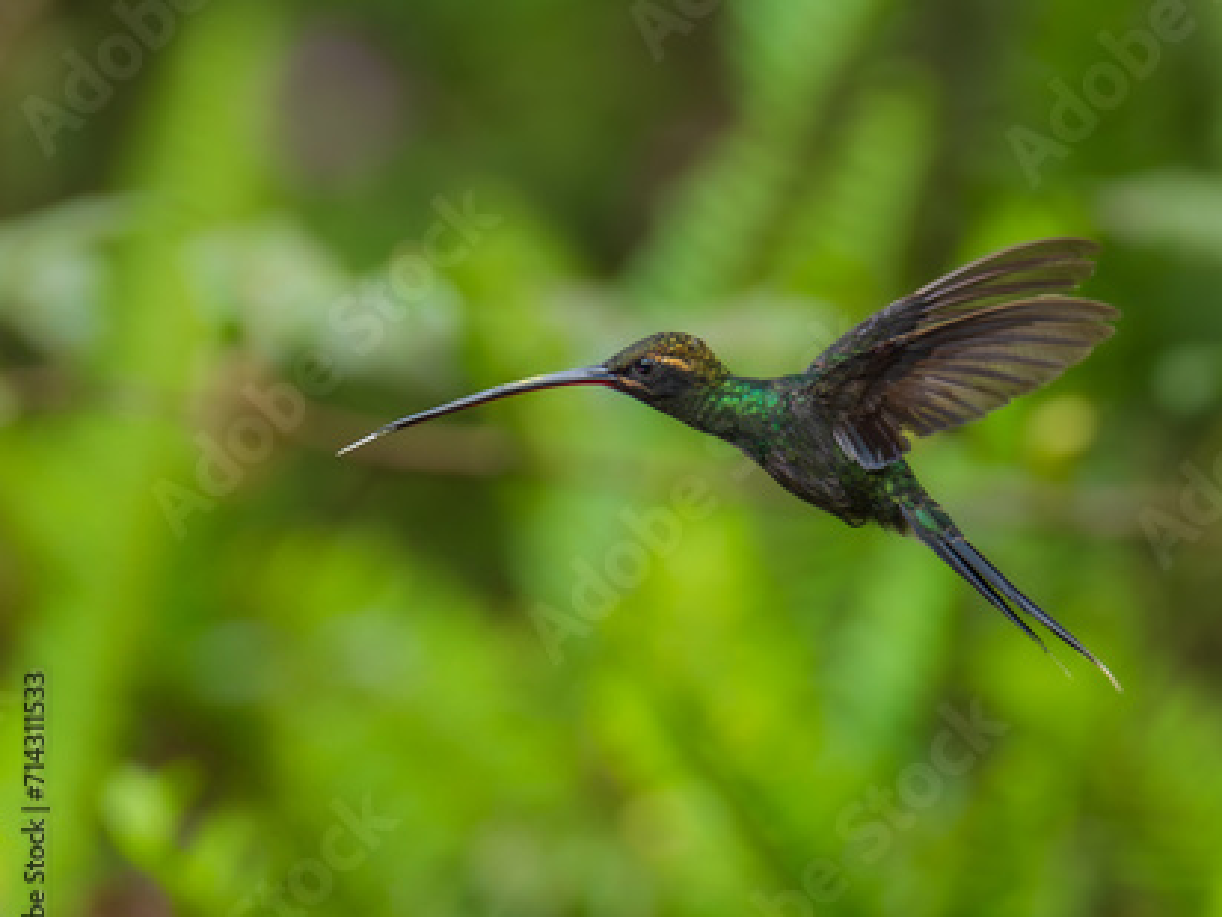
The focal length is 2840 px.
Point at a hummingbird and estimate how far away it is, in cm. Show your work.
Position in the image: (879, 399)
Edge pixels: (339, 452), (1110, 333)
Apparent size = √((1110 − 339)² + (452 − 333)²) = 780 px
Physical size ≈ 11.2 cm
Distance = focal length × physical size / apparent size = 2840 × 11.2 / 780 = 40.8 cm
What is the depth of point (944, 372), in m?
0.419
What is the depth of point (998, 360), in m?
0.420
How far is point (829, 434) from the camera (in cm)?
41.0
